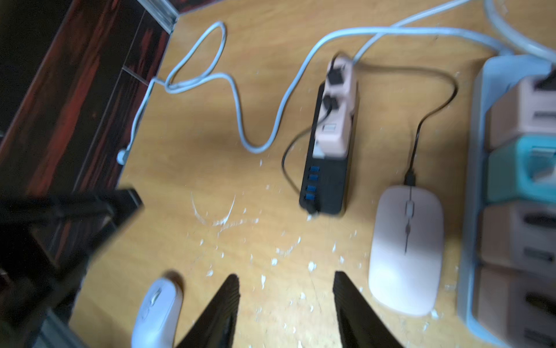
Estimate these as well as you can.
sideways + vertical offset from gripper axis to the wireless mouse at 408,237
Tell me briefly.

Move the gripper 4.7 inches right and 1.8 inches down.

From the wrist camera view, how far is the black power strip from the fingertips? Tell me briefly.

I'd put it at 5.2 inches.

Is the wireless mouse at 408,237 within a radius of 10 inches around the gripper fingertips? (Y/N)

Y

